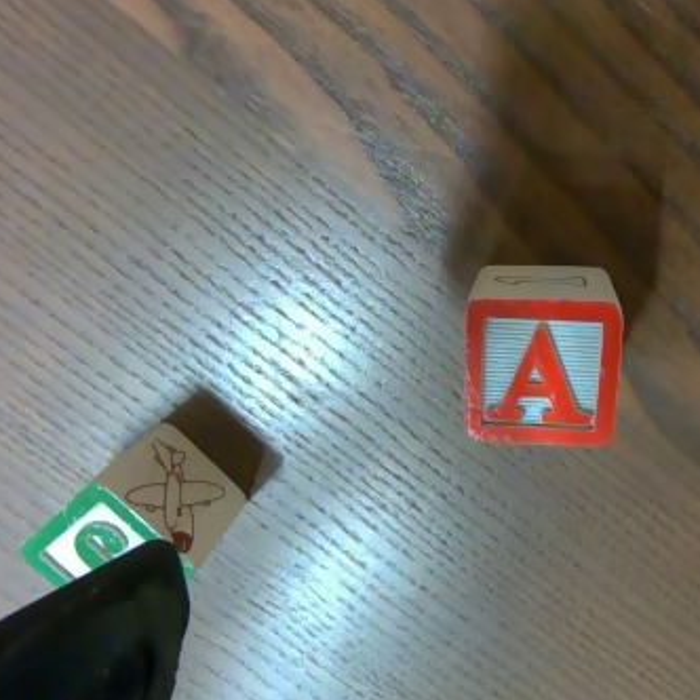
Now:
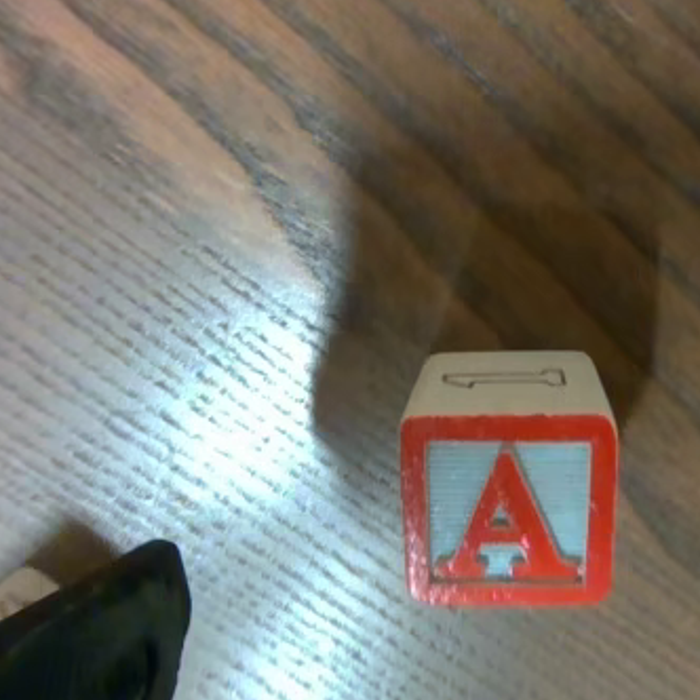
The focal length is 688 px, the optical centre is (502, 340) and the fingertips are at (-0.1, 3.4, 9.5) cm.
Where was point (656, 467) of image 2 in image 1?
[655, 362]
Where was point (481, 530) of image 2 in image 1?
[521, 386]
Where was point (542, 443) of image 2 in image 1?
[568, 322]
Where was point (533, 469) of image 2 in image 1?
[561, 342]
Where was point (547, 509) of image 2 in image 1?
[569, 372]
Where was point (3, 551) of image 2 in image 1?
[149, 410]
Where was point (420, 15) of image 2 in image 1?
[487, 3]
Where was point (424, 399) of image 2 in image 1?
[483, 289]
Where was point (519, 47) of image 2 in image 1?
[562, 29]
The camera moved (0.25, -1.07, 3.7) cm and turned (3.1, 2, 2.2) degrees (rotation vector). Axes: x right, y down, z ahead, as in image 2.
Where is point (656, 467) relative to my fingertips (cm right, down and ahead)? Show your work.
In image 1: (655, 362)
Lens distortion: small
Corrected for the turn = (655, 362) rotated by (-3.1, -2, -2.2) degrees = (632, 394)
Disparity in y = 394 - 467 = -73 px
Pixels from centre = 394 - 340 = 54 px
Depth = (focal length * move down - pixels from centre * move ahead) / disparity = (688 * (-1.07) - 54 * 3.7) / (-73) = (-736.16 - 199.8) / (-73) = -935.96 / (-73) = 12.8 cm
Right of the camera = (x - centre x) * depth / focal length = (656 - 502) * 12.8 / 688 = 2.9 cm
Down from the camera = (y - centre y) * depth / focal length = (467 - 340) * 12.8 / 688 = 2.4 cm
From the fingertips = (right, down, depth) - fingertips = (2.9, 2.4, 12.8) - (-0.1, 3.4, 9.5) = (3.0, -1.0, 3.3) cm
Is that point where the fingertips would close? no
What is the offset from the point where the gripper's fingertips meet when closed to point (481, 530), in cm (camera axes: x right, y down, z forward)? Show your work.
In image 1: (521, 386)
Lens distortion: small
Corrected for the turn = (521, 386) rotated by (-3.1, -2, -2.2) degrees = (499, 423)
Disparity in y = 423 - 530 = -107 px
Pixels from centre = 423 - 340 = 83 px
Depth = (focal length * move down - pixels from centre * move ahead) / disparity = (688 * (-1.07) - 83 * 3.7) / (-107) = (-736.16 - 307.1) / (-107) = -1043.26 / (-107) = 9.8 cm
Right of the camera = (x - centre x) * depth / focal length = (481 - 502) * 9.8 / 688 = -0.3 cm
Down from the camera = (y - centre y) * depth / focal length = (530 - 340) * 9.8 / 688 = 2.7 cm
From the fingertips = (right, down, depth) - fingertips = (-0.3, 2.7, 9.8) - (-0.1, 3.4, 9.5) = (-0.2, -0.7, 0.3) cm
Is that point where the fingertips would close? yes
